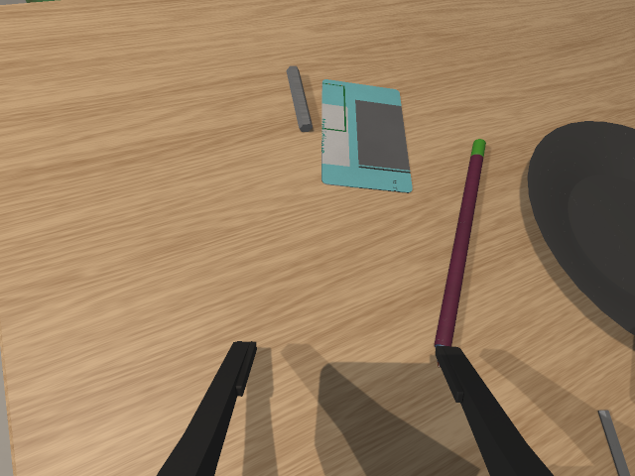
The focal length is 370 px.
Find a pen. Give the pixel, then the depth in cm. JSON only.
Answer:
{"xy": [459, 249], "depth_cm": 19.2}

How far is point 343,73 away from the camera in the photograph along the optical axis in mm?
252

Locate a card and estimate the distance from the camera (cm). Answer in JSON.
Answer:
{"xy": [363, 138], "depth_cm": 22.6}

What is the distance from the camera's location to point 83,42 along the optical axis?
22.7 cm

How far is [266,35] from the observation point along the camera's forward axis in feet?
0.846

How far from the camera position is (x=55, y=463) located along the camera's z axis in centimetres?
13.1

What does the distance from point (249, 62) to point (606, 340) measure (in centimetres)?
26.4

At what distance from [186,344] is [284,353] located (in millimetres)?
42

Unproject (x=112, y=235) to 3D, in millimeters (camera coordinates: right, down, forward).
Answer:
(-97, -1, 173)

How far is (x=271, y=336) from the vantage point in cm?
16.3

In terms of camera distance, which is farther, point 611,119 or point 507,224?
point 611,119

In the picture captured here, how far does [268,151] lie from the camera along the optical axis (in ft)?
0.692

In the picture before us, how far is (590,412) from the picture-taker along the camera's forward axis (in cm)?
17.1

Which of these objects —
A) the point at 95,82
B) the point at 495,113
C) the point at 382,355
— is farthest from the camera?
the point at 495,113

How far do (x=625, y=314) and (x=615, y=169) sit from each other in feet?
0.372

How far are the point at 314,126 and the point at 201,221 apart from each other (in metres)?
0.092

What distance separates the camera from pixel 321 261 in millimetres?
184

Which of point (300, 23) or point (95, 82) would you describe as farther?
point (300, 23)

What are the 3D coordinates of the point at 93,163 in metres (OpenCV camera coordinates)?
(-0.116, -0.039, 0.189)
